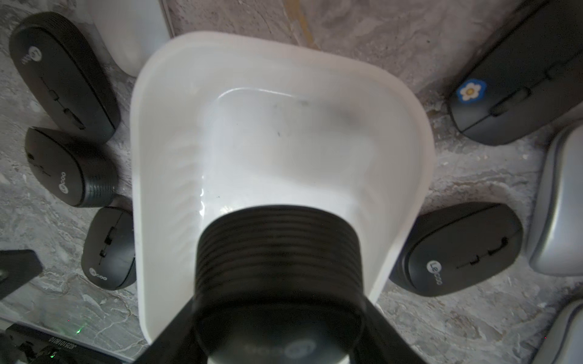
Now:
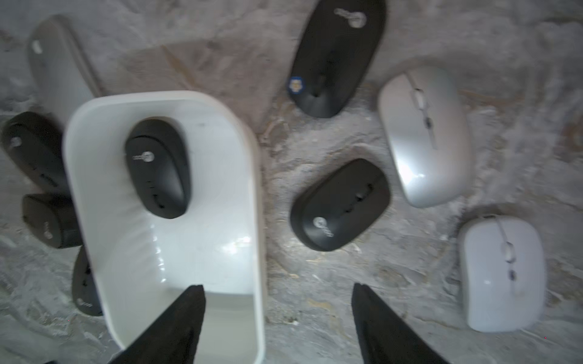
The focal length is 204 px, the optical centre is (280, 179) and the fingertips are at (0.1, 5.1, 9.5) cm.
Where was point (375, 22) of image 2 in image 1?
out of view
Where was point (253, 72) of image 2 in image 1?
[400, 52]
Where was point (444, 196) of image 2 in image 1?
[574, 271]
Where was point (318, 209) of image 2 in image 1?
[436, 251]
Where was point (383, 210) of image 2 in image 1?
[503, 269]
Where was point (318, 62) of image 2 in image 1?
[530, 72]
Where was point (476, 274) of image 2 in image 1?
out of view
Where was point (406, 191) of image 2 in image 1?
[542, 255]
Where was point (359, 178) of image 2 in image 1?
[497, 228]
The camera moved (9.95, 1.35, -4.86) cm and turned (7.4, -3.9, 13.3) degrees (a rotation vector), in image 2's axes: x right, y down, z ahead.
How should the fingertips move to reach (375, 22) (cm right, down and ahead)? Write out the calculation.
Match in image 1: out of view, so can't triangulate
Depth by eye ≈ 14.5 cm
Right of the camera ≈ 6.8 cm
Down from the camera ≈ -10.5 cm
Offset = (right, down, depth) - fingertips = (6.8, -10.5, 14.5) - (0.1, 5.1, 9.5) = (6.7, -15.6, 5.0) cm
Between the fingers? no
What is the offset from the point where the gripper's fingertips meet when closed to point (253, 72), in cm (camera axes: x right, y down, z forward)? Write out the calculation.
Match in image 1: (400, 52)
Lens distortion: small
Without the rotation = (400, 52) rotated by (-7.4, 3.9, -13.3) degrees = (380, 58)
Parallax in x = 380 - 253 = 127 px
Pixels from centre = 380 - 280 = 100 px
Depth = (focal length · move right - pixels from centre · move ahead) / parallax = (204 · 9.95 - 100 · (-4.86)) / 127 = (2029.8 - (-486)) / 127 = 2515.8 / 127 = 19.8 cm
Right of the camera ≈ -2.6 cm
Down from the camera ≈ -9.7 cm
Offset = (right, down, depth) - fingertips = (-2.6, -9.7, 19.8) - (0.1, 5.1, 9.5) = (-2.7, -14.8, 10.3) cm
Between the fingers? no
